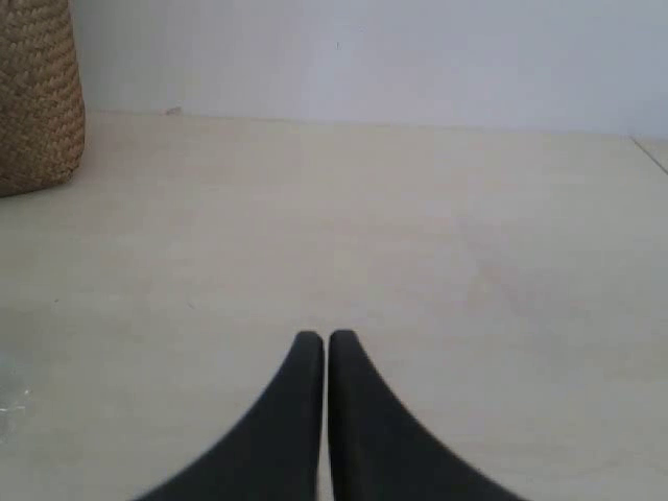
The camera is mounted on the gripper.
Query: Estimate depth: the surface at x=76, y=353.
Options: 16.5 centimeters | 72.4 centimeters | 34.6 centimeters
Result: 34.6 centimeters
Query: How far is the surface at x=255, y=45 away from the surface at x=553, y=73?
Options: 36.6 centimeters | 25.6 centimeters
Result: 36.6 centimeters
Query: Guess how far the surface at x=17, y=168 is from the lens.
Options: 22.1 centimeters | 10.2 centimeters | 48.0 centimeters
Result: 48.0 centimeters
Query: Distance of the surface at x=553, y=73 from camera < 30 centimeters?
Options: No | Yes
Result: No
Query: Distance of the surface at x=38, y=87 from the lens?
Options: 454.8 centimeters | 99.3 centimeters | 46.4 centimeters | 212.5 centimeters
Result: 46.4 centimeters
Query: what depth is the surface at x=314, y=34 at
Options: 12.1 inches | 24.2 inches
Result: 24.2 inches
